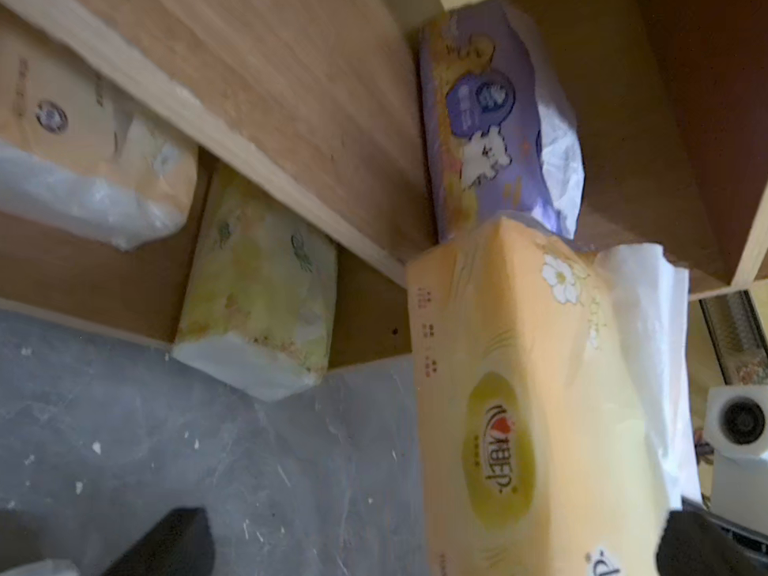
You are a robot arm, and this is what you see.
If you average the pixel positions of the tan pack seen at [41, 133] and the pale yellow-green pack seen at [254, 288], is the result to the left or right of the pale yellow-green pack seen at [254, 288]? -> left
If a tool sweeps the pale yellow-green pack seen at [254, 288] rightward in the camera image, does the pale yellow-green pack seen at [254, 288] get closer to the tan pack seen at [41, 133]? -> no
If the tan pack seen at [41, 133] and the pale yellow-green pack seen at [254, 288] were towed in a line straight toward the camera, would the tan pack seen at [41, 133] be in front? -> yes
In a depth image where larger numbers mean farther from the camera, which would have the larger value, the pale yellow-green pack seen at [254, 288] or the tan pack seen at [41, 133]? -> the pale yellow-green pack
